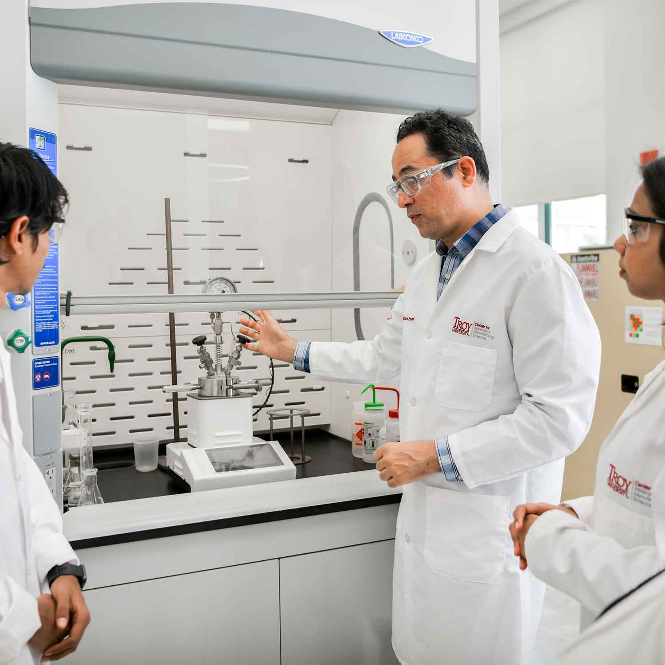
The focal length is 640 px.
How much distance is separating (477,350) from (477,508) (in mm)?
358

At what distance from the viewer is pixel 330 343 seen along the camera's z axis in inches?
72.7

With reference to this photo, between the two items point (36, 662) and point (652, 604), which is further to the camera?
point (36, 662)

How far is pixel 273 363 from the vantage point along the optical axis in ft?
7.39

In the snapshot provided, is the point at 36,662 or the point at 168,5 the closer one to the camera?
the point at 36,662

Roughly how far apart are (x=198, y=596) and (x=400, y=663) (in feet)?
1.79

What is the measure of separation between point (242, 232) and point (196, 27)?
21.4 inches

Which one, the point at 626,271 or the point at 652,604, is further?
the point at 626,271

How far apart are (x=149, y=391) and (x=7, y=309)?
73 centimetres

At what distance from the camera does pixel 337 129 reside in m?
1.96

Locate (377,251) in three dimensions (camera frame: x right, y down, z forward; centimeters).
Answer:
(14, -26, 207)

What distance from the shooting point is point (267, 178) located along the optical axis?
1903 mm

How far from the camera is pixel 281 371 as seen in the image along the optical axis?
2.26m

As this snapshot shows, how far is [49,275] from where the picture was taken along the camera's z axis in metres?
1.55

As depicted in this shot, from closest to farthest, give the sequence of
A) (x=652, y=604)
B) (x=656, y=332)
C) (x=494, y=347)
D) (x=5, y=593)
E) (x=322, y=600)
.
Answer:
1. (x=652, y=604)
2. (x=5, y=593)
3. (x=494, y=347)
4. (x=322, y=600)
5. (x=656, y=332)

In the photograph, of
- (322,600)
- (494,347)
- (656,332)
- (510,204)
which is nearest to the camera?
(494,347)

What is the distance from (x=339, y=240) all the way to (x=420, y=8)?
0.70 meters

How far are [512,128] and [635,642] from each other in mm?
4257

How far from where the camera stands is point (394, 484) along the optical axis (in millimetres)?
1457

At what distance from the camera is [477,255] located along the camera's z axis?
152 cm

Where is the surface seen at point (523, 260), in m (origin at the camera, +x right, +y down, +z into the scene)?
(0.43, -0.16, 1.45)

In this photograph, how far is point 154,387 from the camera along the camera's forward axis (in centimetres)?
214

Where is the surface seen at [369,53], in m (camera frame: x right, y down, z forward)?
(0.10, -0.77, 1.77)
